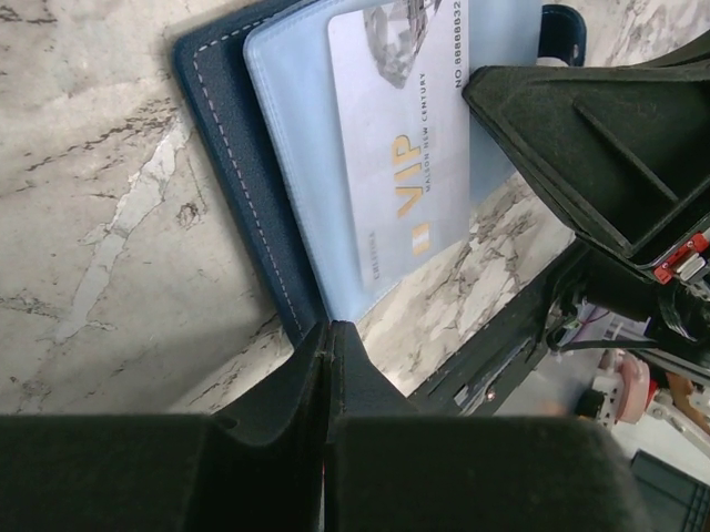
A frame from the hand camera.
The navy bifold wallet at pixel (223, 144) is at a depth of 0.110 meters.
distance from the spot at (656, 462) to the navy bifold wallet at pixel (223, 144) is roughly 3.027 meters
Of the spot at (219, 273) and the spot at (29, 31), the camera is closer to the spot at (29, 31).
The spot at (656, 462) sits 2.459 meters from the camera.
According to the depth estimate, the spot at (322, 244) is 0.139 meters from the camera.
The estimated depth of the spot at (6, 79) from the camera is 0.080 meters.
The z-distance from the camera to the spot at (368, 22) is 0.122 meters.
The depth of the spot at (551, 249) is 0.363 meters.
